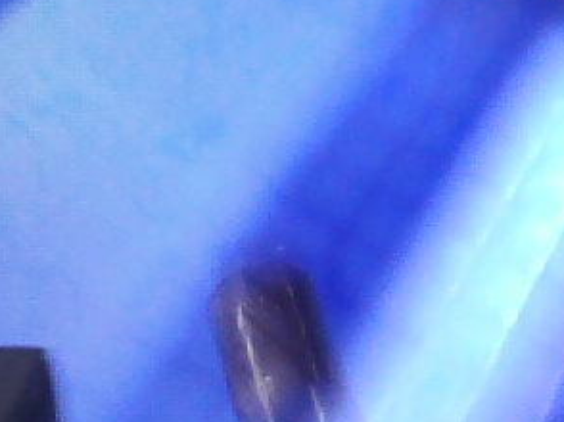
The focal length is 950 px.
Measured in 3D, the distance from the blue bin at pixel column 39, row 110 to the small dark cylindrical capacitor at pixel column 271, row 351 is 0.129 m.
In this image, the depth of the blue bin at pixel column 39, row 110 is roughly 0.351 m.
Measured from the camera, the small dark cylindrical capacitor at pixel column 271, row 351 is 0.295 m away.
